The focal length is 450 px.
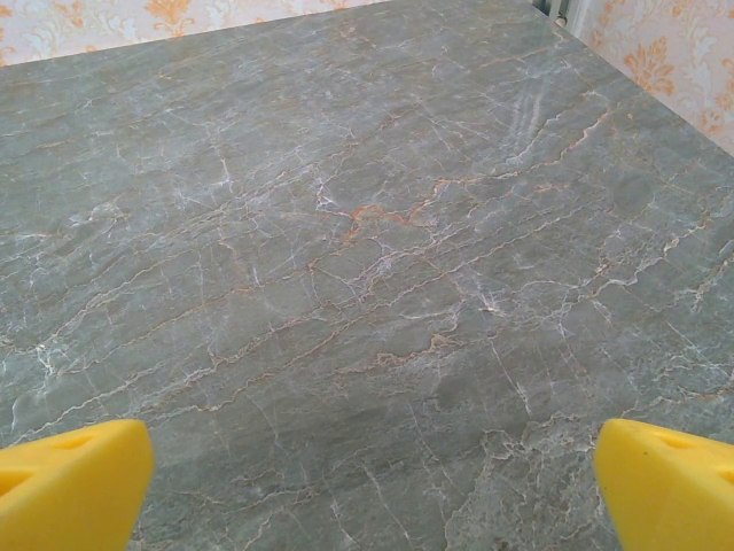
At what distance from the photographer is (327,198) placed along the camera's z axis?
0.785ft

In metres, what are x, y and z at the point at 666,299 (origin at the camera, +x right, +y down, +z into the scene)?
(0.125, 0.012, 0.189)

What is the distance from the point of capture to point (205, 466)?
0.155m

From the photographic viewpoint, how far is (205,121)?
294mm

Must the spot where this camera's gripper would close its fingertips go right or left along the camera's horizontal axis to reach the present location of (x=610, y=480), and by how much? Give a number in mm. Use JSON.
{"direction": "right", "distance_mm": 47}

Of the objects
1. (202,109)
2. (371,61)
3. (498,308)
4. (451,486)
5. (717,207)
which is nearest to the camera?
(451,486)

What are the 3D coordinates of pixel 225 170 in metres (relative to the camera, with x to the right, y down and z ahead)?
(-0.085, -0.059, 0.259)

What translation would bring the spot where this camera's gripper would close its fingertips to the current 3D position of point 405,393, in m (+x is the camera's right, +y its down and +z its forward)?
(0.012, 0.010, 0.075)

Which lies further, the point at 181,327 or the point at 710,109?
the point at 710,109

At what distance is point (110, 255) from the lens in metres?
0.221

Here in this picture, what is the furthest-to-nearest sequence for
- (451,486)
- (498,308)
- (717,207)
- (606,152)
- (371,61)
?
(371,61) > (606,152) > (717,207) > (498,308) > (451,486)

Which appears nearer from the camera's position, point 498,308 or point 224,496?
point 224,496

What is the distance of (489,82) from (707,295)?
0.636 feet

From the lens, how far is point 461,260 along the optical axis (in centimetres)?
20.8

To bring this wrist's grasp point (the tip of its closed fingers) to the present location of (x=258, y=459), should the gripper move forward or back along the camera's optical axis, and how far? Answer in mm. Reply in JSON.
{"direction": "forward", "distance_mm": 62}

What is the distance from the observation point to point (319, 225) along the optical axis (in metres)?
0.227

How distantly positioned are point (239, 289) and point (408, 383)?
0.088 metres

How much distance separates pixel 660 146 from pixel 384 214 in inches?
6.51

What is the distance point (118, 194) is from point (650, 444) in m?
0.269

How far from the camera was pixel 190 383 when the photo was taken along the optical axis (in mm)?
175

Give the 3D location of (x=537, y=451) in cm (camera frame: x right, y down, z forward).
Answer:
(5.7, 6.2, 15.2)

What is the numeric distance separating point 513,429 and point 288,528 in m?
0.082

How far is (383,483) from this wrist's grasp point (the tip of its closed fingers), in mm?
66

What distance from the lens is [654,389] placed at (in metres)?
0.164

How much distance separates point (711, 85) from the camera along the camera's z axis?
1.013ft

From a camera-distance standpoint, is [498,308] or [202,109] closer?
[498,308]

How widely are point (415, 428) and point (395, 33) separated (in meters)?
0.320
